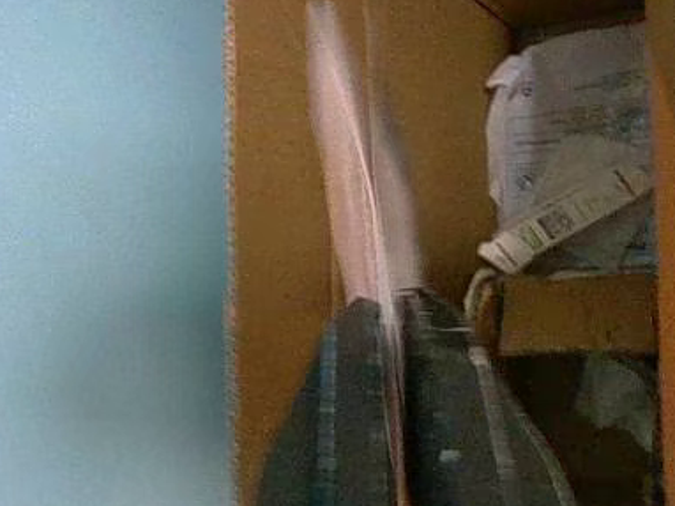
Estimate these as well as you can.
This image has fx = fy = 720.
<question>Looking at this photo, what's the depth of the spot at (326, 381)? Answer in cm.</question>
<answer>8.1 centimeters</answer>
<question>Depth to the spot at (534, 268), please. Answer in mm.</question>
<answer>402 millimeters</answer>
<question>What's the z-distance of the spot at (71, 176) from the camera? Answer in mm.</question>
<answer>393 millimeters</answer>
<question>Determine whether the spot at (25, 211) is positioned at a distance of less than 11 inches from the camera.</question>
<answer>nope</answer>
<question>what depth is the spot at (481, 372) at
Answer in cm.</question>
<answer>8.1 centimeters</answer>
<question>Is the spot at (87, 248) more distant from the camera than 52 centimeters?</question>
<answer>nope</answer>
